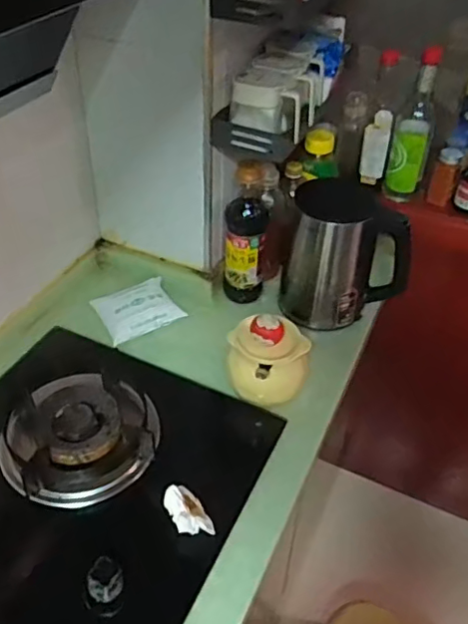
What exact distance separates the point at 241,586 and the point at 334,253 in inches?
20.48

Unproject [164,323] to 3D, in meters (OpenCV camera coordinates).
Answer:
(-0.124, 0.020, 1.020)

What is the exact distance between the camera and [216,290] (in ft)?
3.53

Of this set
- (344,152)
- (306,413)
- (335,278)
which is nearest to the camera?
(306,413)

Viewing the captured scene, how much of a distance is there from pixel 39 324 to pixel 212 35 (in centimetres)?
56.5

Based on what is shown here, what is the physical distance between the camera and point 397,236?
93.6 centimetres

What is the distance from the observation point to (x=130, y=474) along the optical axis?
2.700ft

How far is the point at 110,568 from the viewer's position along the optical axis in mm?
661

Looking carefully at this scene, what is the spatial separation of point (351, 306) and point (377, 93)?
409 mm

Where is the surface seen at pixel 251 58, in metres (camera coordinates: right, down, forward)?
(0.029, -0.416, 0.935)

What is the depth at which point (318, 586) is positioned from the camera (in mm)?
1545

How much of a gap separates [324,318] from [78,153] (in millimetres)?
528

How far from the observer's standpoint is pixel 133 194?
1.04 metres

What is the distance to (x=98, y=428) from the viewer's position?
2.684 feet

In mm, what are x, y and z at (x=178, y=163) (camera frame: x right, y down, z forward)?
(-94, -249, 958)

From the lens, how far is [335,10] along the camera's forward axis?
1049 millimetres

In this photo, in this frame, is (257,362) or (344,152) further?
(344,152)

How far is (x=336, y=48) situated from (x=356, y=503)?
124.0 centimetres

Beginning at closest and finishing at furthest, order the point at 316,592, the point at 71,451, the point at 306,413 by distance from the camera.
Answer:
the point at 71,451 < the point at 306,413 < the point at 316,592

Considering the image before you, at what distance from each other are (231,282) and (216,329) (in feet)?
0.30

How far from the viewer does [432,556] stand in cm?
167.4

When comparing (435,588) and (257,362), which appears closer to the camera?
(257,362)

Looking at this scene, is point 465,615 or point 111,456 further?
point 465,615
